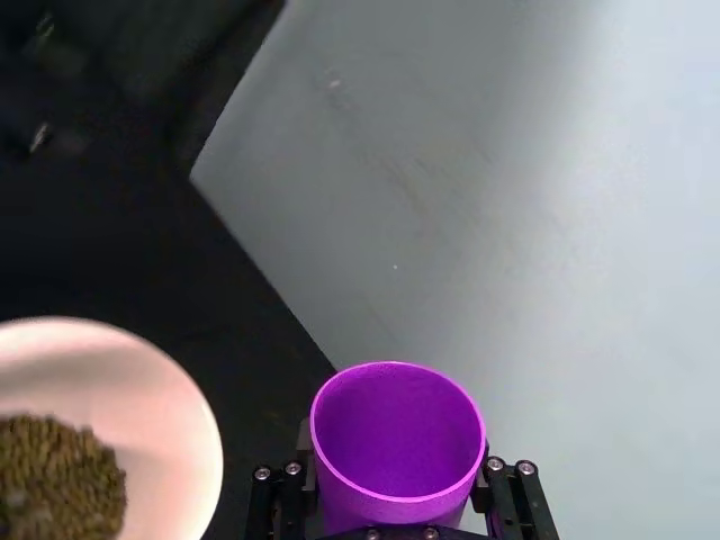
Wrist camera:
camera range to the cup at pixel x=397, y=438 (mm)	165
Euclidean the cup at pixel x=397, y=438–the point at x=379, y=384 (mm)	23
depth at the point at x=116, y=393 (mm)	252
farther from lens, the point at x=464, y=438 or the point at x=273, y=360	point at x=273, y=360
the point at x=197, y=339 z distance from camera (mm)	390
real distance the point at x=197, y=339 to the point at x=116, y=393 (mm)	138
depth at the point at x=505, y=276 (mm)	696
